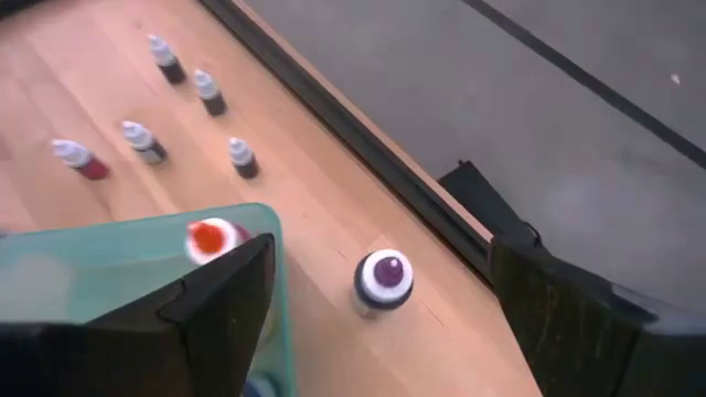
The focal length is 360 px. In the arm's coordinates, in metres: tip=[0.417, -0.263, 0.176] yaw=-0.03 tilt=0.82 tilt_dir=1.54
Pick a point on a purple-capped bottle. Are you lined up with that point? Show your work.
Purple-capped bottle: pixel (383, 279)
Spot straight below the gripper: (366, 331)
Gap right in the picture ≈ 0.006 m
Gap up in the picture ≈ 0.014 m
Picture right, in the arm's axes = (cos(yaw), sin(yaw)) = (cos(-0.03), sin(-0.03)) = (1.000, -0.030)
Picture up, in the arm's axes = (-sin(yaw), cos(yaw)) = (0.030, 1.000)
Move = gap right × picture right + gap up × picture up = 0.006 × (1.000, -0.030) + 0.014 × (0.030, 1.000) = (0.006, 0.014) m
Goal = tip + move = (0.417, -0.263) + (0.006, 0.014) = (0.423, -0.249) m
Distance to move = √(0.006² + 0.014²) = 0.015 m
Lined up (within 0.02 m)? 0.015 < 0.02, so yes
